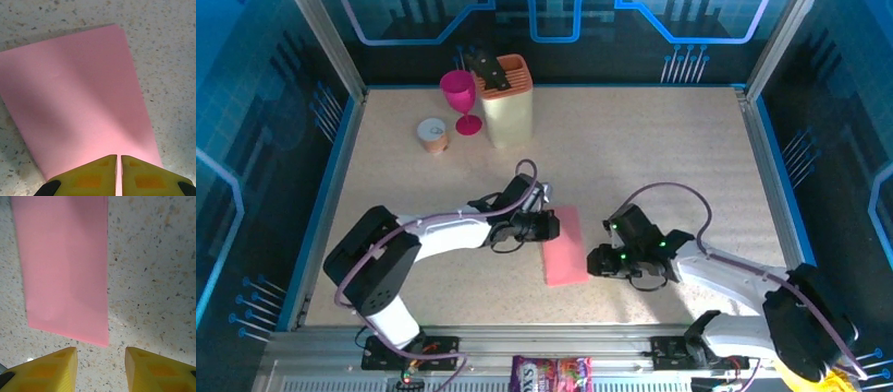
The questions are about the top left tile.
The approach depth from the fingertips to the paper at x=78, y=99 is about 4 cm.
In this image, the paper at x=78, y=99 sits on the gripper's left.
